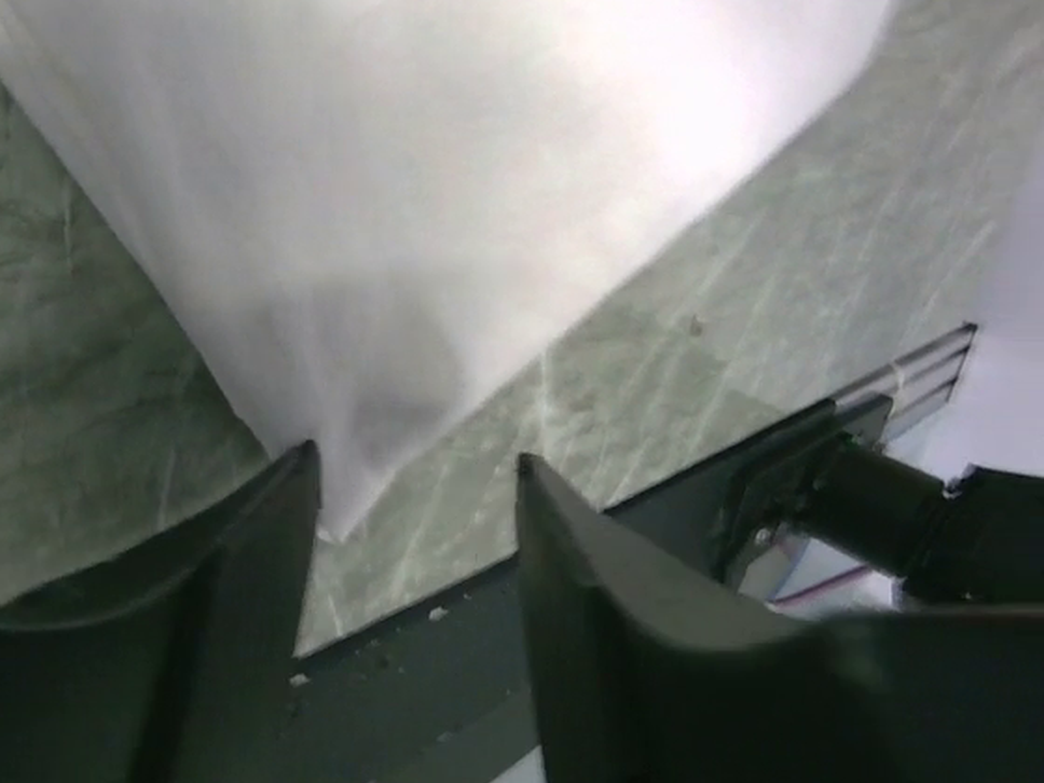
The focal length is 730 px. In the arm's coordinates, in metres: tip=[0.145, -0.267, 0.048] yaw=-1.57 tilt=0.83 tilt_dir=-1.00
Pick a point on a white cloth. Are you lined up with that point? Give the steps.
White cloth: pixel (383, 151)
Where the gripper would land if lowered vertically: (311, 397)
Offset right in the picture ≈ 0.022 m
Offset up in the picture ≈ 0.055 m
Picture right, in the arm's axes = (cos(yaw), sin(yaw)) = (cos(-1.57), sin(-1.57)) = (0.001, -1.000)
Picture up, in the arm's axes = (-sin(yaw), cos(yaw)) = (1.000, 0.001)
Move = offset right * picture right + offset up * picture up = 0.022 * (0.001, -1.000) + 0.055 * (1.000, 0.001) = (0.055, -0.022) m
Goal = tip + move = (0.145, -0.267) + (0.055, -0.022) = (0.200, -0.289) m
Length of the move = sqrt(0.055^2 + (-0.022)^2) = 0.059 m
Lined up (within 0.02 m)? 0.059 >= 0.02, so no
